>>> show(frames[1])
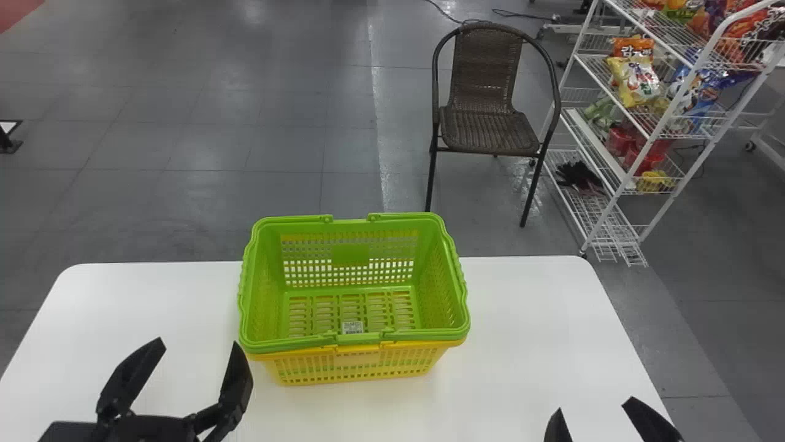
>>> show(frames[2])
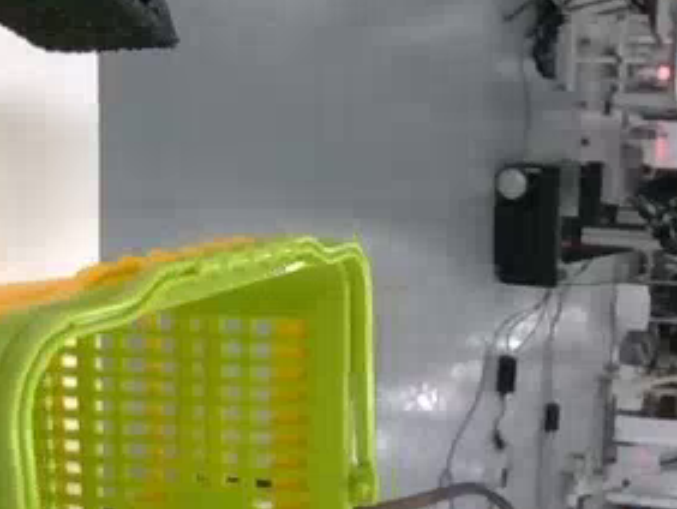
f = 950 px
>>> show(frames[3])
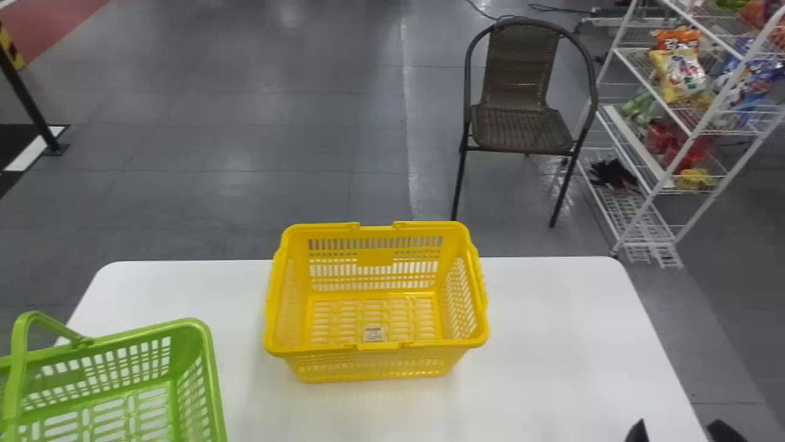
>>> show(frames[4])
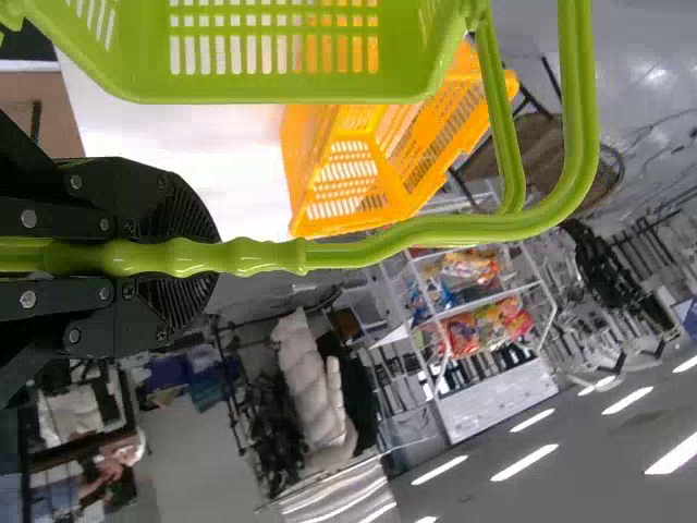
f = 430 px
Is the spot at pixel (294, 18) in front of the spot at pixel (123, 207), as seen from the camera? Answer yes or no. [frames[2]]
no

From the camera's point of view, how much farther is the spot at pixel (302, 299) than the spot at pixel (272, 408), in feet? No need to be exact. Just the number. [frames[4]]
2

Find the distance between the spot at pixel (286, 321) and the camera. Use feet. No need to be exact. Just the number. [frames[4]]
12

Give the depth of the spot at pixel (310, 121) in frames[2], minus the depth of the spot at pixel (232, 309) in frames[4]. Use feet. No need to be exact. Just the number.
-3

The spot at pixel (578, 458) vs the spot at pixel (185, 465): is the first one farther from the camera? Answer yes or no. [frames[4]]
yes

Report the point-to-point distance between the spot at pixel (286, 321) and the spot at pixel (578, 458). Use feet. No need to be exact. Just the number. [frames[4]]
14

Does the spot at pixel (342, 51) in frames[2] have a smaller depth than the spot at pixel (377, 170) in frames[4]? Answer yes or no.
no

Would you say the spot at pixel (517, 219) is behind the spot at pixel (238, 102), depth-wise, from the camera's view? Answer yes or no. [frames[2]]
yes

